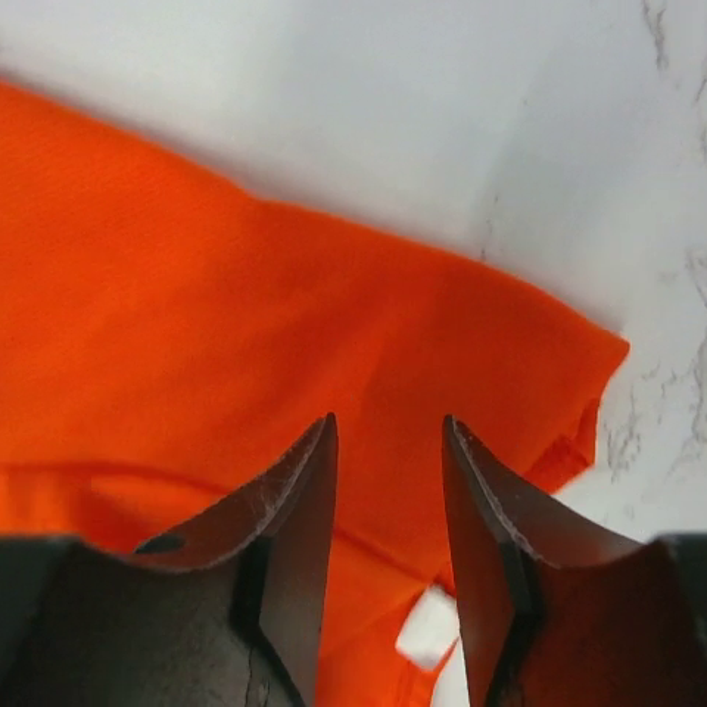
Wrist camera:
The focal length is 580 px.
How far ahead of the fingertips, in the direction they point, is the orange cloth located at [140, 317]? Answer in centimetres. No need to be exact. about 3 centimetres
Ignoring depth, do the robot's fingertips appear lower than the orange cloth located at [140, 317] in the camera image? yes
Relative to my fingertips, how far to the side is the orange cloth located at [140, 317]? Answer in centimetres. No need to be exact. left by 7 centimetres
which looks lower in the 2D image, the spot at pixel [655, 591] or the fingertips the spot at pixel [655, 591]
